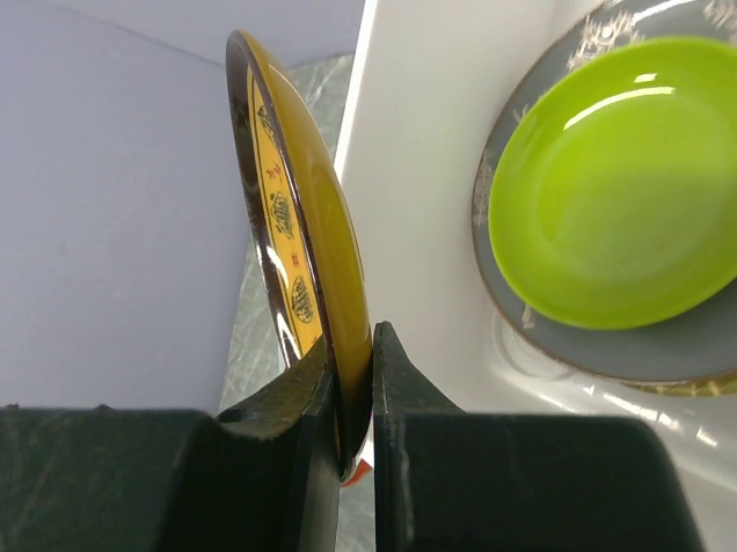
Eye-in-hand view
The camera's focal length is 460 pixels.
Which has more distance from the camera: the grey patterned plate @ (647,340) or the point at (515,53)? My answer is the point at (515,53).
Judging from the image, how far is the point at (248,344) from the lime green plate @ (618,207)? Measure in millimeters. That's roughly 614 mm.
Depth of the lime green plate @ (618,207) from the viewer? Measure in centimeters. That's 23.3 cm.
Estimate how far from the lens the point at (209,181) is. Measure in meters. About 0.747 m.
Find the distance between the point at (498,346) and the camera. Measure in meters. Close to 0.336 m.
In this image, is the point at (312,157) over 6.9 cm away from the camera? yes
